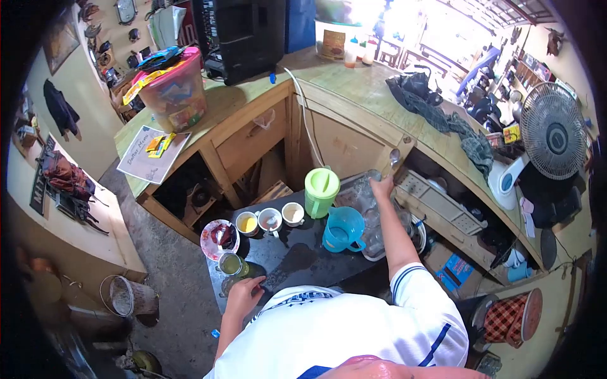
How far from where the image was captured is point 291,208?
29.03 inches

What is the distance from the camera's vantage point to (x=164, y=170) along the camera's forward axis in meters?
0.48

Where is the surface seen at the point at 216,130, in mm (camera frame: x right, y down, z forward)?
(-316, -188, 610)

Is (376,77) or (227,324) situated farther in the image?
(376,77)

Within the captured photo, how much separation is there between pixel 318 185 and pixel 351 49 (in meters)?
0.76

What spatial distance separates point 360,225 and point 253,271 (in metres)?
0.42

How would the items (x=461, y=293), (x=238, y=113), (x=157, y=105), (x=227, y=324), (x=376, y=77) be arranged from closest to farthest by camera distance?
(x=227, y=324) → (x=157, y=105) → (x=238, y=113) → (x=376, y=77) → (x=461, y=293)

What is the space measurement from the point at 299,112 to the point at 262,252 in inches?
26.36

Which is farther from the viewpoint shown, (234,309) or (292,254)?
(292,254)

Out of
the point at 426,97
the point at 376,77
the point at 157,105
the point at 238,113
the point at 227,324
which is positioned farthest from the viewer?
the point at 376,77

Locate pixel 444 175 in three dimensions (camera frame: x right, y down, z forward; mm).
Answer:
(721, -49, 844)

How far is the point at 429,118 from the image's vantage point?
0.67m

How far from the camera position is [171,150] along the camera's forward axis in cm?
52.7

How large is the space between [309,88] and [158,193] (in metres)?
0.84

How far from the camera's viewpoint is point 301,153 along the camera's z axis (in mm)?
1172

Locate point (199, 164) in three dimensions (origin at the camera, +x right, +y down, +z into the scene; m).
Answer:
(-0.512, -0.098, 0.818)

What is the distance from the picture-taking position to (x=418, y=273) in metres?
0.32

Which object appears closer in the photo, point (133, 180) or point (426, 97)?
point (133, 180)

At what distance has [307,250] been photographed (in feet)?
2.30

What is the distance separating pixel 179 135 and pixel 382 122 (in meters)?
0.73

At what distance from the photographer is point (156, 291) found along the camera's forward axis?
1127 mm

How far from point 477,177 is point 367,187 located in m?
0.48

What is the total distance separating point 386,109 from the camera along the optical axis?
2.275 feet
